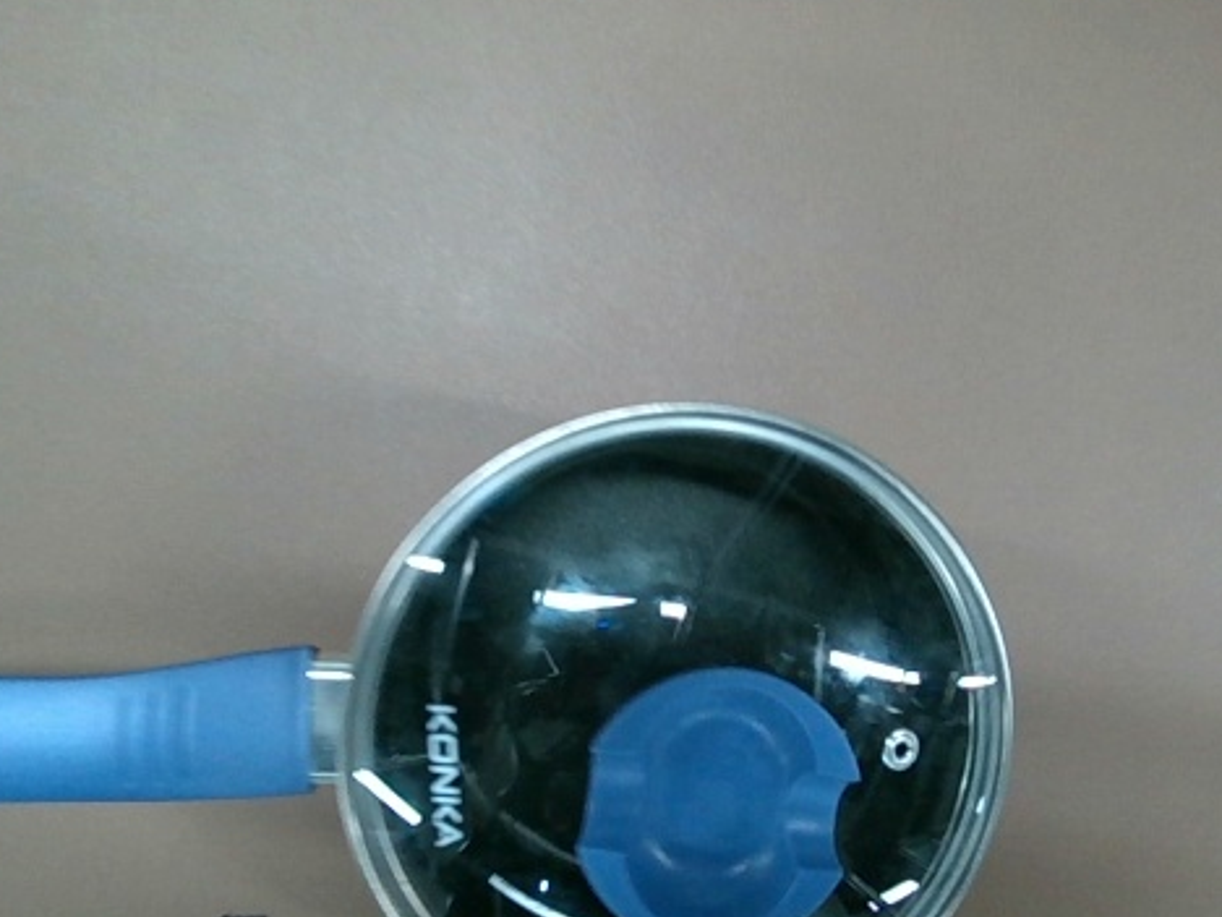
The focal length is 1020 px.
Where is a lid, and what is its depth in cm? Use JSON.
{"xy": [677, 730], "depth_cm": 21.6}
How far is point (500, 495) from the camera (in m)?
0.247
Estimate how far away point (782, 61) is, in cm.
32.4
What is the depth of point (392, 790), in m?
0.251
